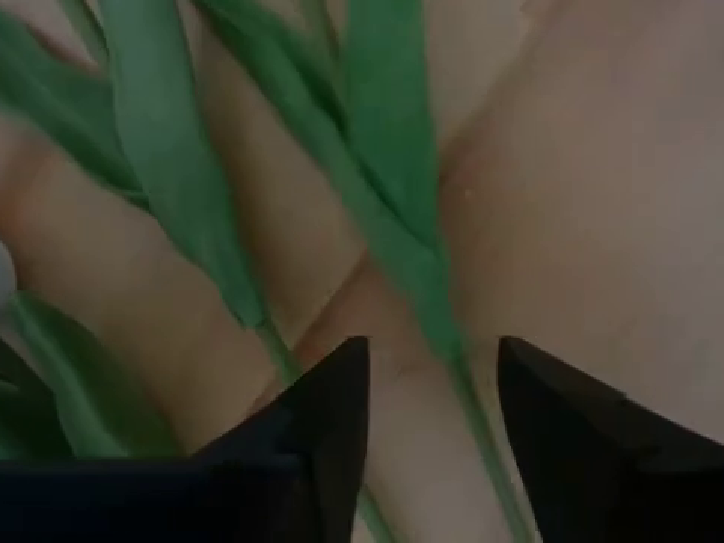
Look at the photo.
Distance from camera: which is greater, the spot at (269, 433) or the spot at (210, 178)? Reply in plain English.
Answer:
The spot at (210, 178), by depth.
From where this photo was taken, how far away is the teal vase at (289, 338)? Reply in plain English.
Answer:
I'd need a view that shows the teal vase, and this one doesn't.
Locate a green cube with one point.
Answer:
I can't spot any green cube.
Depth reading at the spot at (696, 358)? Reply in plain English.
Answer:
The camera is 4.6 inches from the spot at (696, 358).
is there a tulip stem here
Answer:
yes
